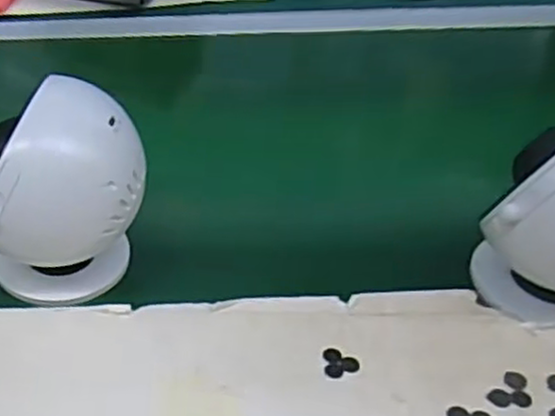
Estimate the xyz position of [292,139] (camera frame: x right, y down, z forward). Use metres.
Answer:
(0.017, -0.121, 1.321)

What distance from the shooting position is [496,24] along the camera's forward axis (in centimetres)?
79.6

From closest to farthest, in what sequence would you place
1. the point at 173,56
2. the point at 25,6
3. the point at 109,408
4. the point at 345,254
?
the point at 109,408 < the point at 25,6 < the point at 173,56 < the point at 345,254

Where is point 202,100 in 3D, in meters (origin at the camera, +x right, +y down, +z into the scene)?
(-0.136, -0.188, 1.277)

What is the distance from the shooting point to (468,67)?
120.8 centimetres

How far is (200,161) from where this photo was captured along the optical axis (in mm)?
1321

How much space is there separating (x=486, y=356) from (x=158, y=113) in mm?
934

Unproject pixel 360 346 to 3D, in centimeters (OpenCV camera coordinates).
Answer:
(4.1, 7.5, 41.3)

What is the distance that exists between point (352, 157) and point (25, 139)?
1.00 meters

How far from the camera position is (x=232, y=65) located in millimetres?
1259

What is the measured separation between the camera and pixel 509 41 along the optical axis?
116.8cm

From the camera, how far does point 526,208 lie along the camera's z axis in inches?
15.74

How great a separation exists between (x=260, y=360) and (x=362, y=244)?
97.8 cm

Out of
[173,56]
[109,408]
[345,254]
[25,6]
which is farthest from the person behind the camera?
[345,254]

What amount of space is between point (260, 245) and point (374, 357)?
38.62 inches

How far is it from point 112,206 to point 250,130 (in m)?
0.94

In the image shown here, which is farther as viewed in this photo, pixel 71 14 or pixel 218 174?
pixel 218 174

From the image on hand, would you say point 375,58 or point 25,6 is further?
point 375,58

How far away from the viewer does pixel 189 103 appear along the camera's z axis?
4.168 feet

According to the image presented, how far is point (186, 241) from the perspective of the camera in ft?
4.49

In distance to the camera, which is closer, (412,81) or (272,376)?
(272,376)

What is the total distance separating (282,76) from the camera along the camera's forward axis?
4.177ft

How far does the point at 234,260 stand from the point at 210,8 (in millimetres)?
672
